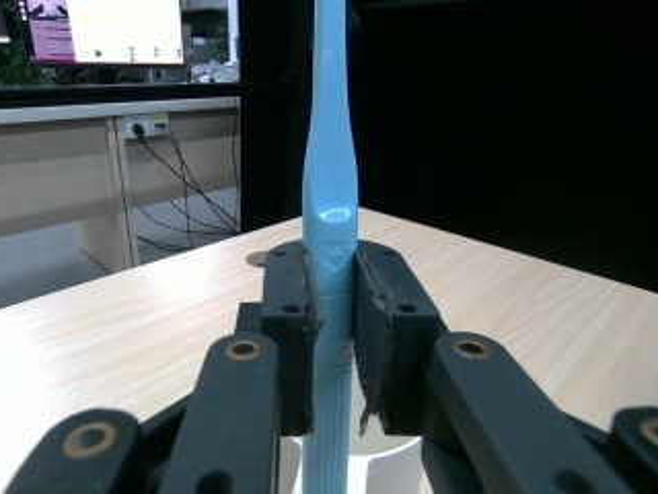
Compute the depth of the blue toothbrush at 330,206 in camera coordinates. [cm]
8.4 cm.
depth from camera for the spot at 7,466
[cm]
24.6 cm.
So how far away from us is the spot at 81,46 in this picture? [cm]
156.5 cm.
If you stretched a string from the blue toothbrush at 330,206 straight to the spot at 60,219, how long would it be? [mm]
1630 mm.
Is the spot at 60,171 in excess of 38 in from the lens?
Yep.
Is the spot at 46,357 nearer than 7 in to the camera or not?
Nope.
